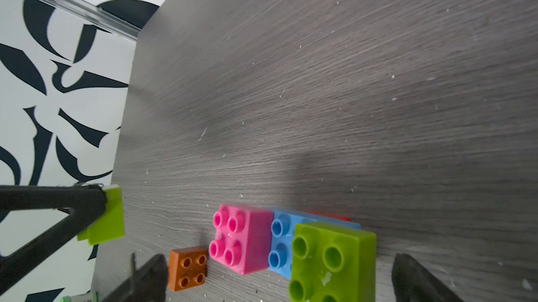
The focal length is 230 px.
quick one: does the orange brick seen at (188,259) move right or left to get to the lime green brick seen at (332,284)?
Answer:
Right.
Toward which side of the picture must the pink brick seen at (239,248) be pushed to come into line with the gripper?
Answer:
Right.
Direction in the image for moving the longer blue brick seen at (288,218) to the lime green brick seen at (332,284)? Answer up or down.
Answer:
Down.
